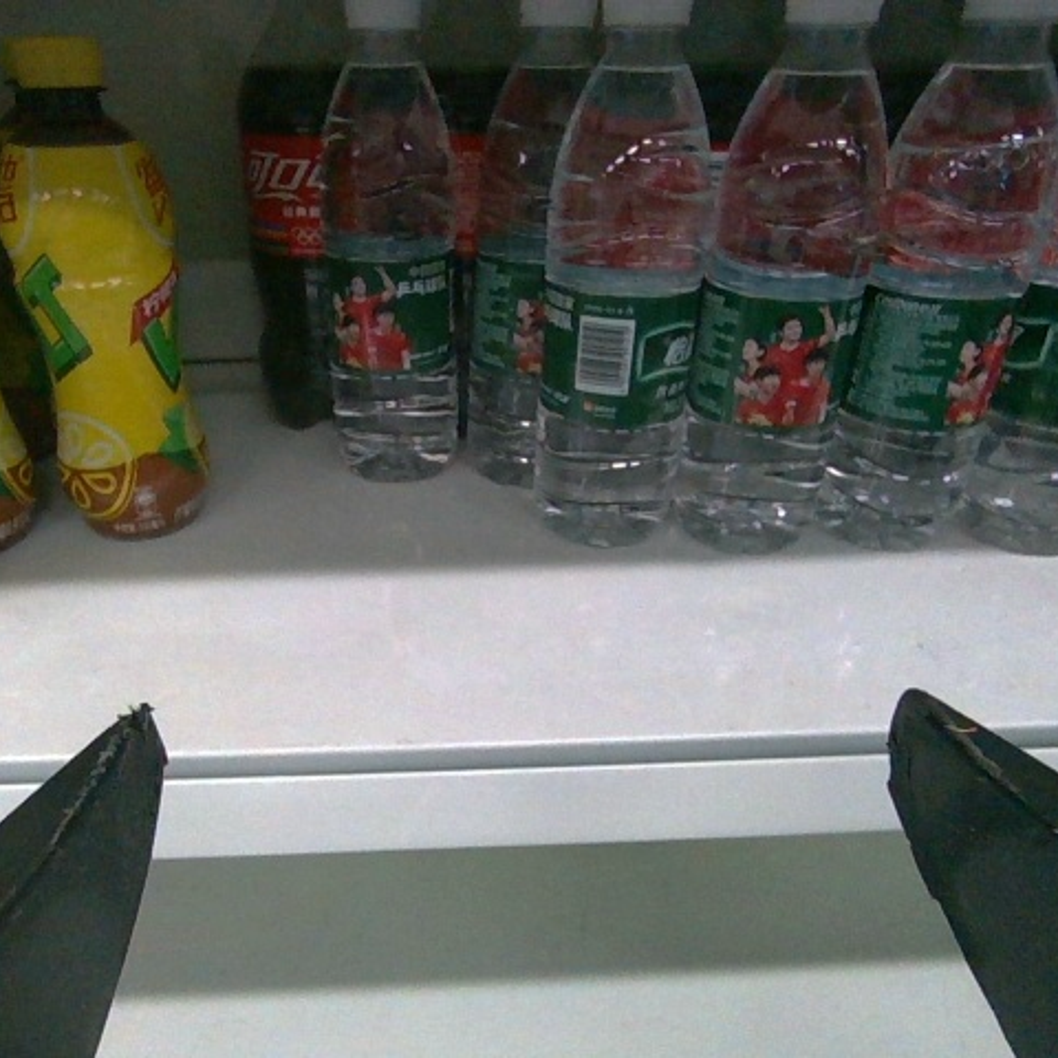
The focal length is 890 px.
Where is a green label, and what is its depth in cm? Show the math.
Pixel: (620, 351)
Endpoints: (548, 352), (688, 361)
Size in the image = √((688 − 548)² + (361 − 352)²) = 140 px
Physical size ≈ 5.8 cm
Distance from the camera = focal length × physical size / size in the image = 890 × 5.8 / 140 = 36.9 cm
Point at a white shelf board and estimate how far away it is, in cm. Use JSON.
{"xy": [380, 666], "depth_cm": 33.1}
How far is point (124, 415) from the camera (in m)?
0.374
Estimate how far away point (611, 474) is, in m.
0.383
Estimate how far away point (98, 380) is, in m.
0.364
